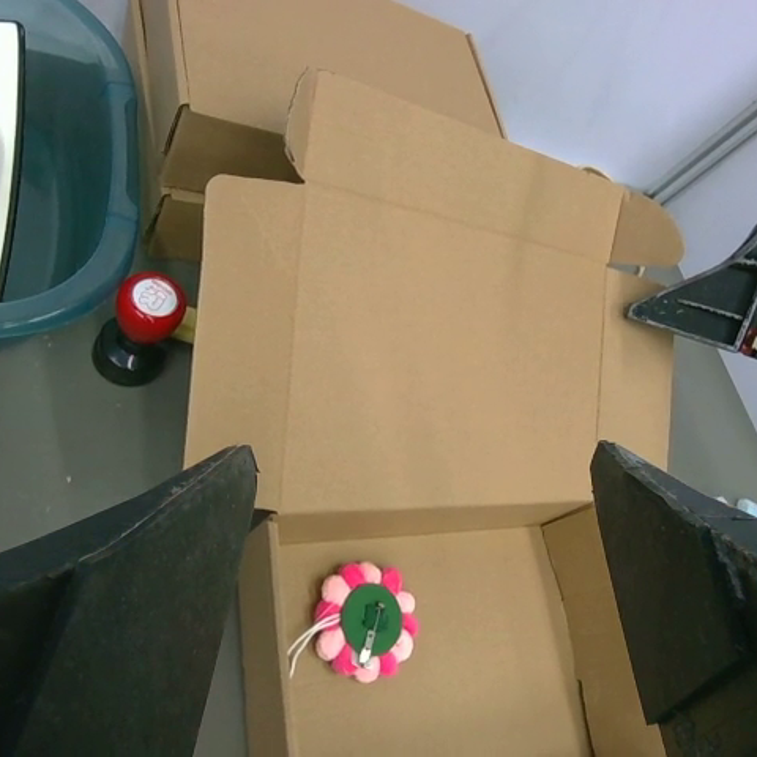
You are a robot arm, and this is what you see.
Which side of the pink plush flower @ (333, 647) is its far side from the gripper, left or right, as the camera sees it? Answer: left
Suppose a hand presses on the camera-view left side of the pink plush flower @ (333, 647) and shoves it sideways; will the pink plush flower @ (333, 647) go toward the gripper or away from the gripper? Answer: toward the gripper
